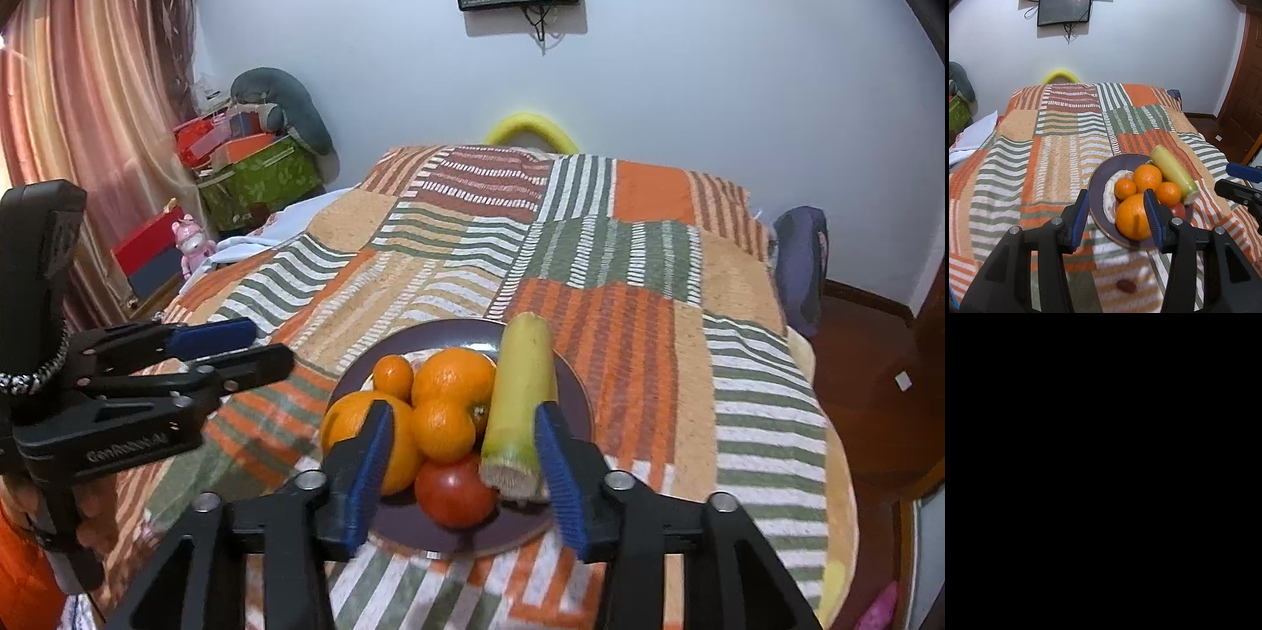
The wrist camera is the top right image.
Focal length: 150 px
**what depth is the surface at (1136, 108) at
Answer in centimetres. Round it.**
46 centimetres

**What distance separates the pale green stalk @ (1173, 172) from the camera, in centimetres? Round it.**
22 centimetres

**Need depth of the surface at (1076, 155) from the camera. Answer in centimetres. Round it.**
32 centimetres

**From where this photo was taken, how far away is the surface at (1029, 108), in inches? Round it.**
16 inches

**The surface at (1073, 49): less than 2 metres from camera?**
Yes

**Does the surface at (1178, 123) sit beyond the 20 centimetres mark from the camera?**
Yes

